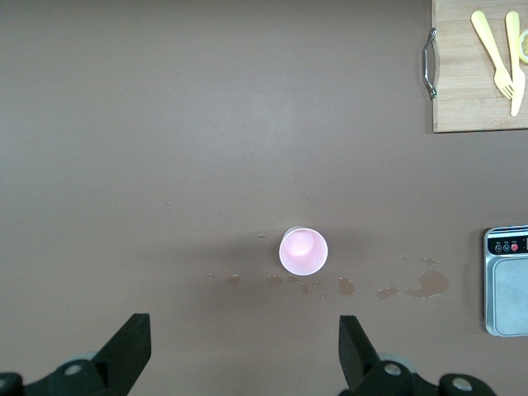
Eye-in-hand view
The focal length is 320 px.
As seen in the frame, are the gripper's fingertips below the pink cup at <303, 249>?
yes

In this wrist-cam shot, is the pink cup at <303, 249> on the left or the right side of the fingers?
right

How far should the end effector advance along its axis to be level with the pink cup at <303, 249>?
about 41.3 centimeters

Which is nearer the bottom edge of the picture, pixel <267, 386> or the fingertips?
pixel <267, 386>

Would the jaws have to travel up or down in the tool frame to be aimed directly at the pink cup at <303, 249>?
down

